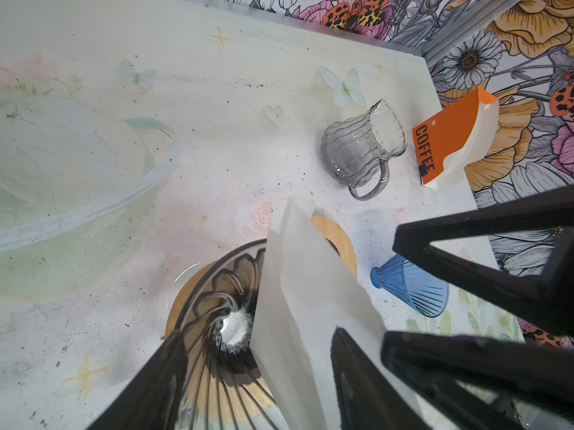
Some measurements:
The surface at 170,20 lies at roughly 32.0cm from the camera.
The surface at 196,223 lies at roughly 28.4cm from the camera.
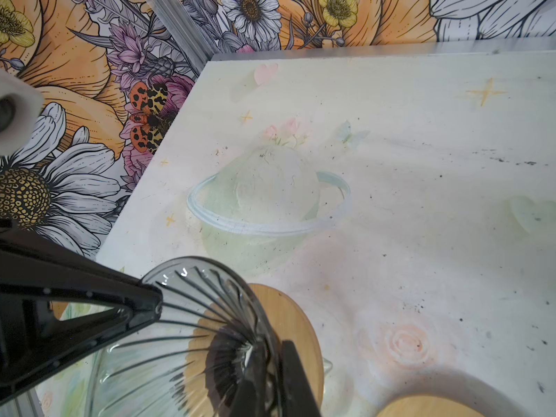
The surface at 35,147 lies at roughly 40.5cm from the camera.
The surface at 13,17 lies at roughly 35.7cm from the camera.
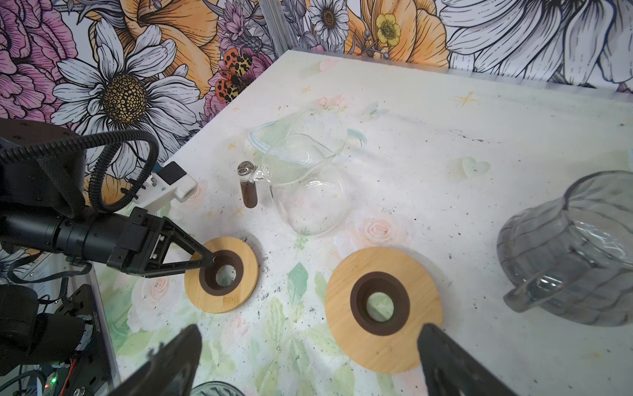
The surface at 217,315 lies at roughly 31.8cm from the camera.
The surface at 500,120 lies at roughly 33.1cm from the camera.
